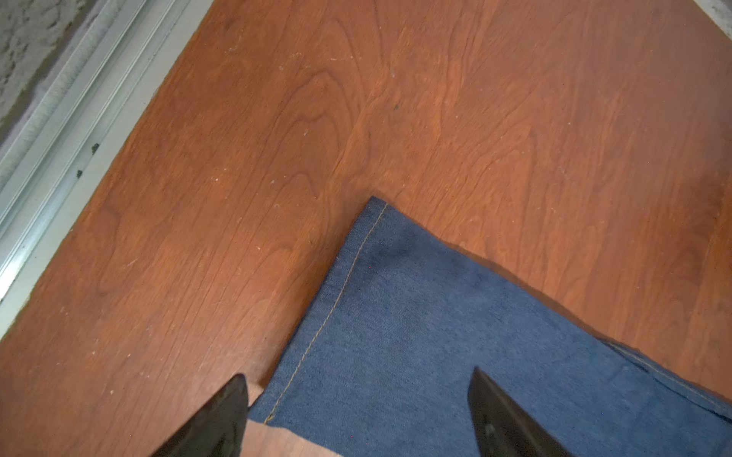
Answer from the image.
how far sideways is the denim from the tool tip
[a] right 0.042 m [b] left 0.042 m
a
How far in the gripper's pointing direction does the denim lie beyond the fingertips?
[a] 0.052 m [b] 0.089 m [c] 0.152 m
b
